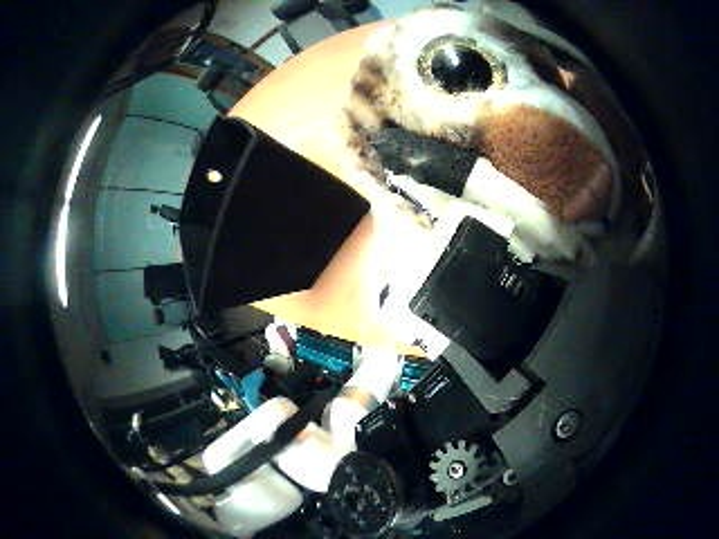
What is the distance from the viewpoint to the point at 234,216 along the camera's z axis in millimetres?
147

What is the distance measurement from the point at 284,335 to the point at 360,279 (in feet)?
3.511

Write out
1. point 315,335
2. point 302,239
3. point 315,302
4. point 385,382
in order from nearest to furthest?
point 302,239 < point 385,382 < point 315,302 < point 315,335

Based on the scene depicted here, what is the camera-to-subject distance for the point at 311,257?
331mm

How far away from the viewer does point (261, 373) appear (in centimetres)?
52.5

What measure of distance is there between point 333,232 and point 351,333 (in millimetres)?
246

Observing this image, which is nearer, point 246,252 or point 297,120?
point 246,252

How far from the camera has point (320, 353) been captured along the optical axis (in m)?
0.502

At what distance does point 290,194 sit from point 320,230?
0.105m

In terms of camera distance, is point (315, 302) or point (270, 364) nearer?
point (315, 302)

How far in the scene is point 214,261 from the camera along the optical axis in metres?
0.161

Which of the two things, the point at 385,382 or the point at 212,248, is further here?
the point at 385,382

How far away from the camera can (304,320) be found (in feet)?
1.529

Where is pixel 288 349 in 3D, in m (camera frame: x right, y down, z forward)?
(-0.496, 0.625, 1.121)

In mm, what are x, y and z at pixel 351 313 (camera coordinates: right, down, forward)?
(-10, 116, 396)

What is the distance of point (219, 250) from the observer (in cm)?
15.7

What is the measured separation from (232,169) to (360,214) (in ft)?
1.095

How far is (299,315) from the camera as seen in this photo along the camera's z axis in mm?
472

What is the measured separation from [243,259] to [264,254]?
32mm

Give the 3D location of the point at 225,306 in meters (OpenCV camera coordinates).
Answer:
(-0.214, 0.069, 0.231)

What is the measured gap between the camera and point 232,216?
0.145m

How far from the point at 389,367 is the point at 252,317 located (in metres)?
2.318

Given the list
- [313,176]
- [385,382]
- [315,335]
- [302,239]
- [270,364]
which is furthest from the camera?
[270,364]
